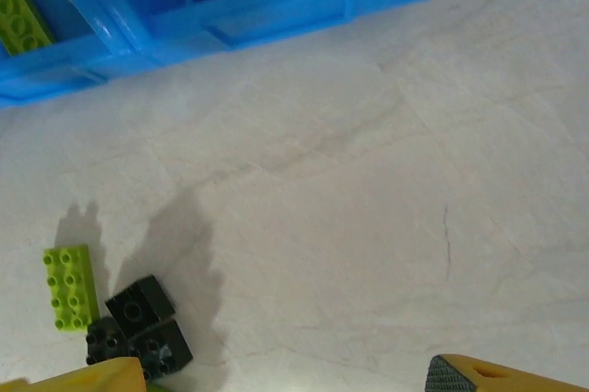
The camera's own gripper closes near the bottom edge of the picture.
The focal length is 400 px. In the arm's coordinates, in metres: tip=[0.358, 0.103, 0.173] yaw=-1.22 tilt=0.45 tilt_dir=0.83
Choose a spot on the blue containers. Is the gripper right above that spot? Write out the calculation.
Blue containers: pixel (265, 27)
Spot straight below the gripper: (341, 268)
Gap right in the picture ≈ -0.036 m
Gap up in the picture ≈ 0.137 m
Picture right, in the arm's axes = (cos(yaw), sin(yaw)) = (cos(-1.22), sin(-1.22)) = (0.344, -0.939)
Picture up, in the arm's axes = (-sin(yaw), cos(yaw)) = (0.939, 0.344)
Move = gap right * picture right + gap up * picture up = -0.036 * (0.344, -0.939) + 0.137 * (0.939, 0.344) = (0.116, 0.081) m
New position = tip + move = (0.358, 0.103) + (0.116, 0.081) = (0.474, 0.184) m
Distance to move = sqrt(0.116^2 + 0.081^2) = 0.141 m
Lined up (within 0.02 m)? 0.141 >= 0.02, so no
